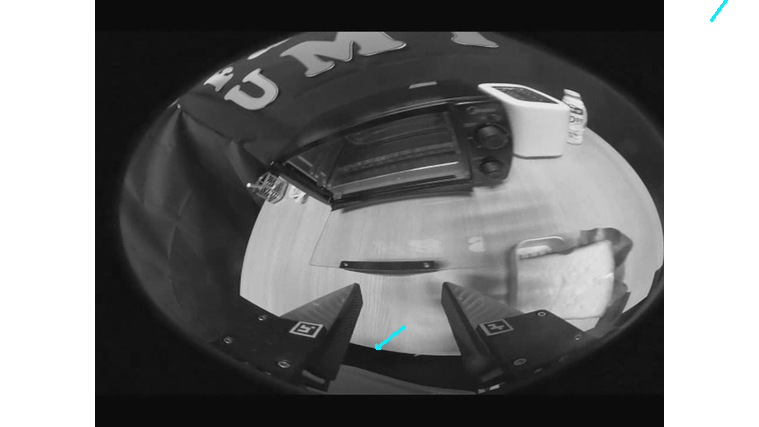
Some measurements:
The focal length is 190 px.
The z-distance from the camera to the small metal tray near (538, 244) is eight inches.
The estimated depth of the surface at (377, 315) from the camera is twelve inches.
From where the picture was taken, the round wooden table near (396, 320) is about eleven inches away.
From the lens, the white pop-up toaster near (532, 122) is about eight inches away.
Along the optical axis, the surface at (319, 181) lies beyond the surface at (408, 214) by two inches.
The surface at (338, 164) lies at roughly eighteen inches from the camera.
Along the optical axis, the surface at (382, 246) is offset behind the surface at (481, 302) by ten inches.
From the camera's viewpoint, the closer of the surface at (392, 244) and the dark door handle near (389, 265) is the dark door handle near (389, 265).
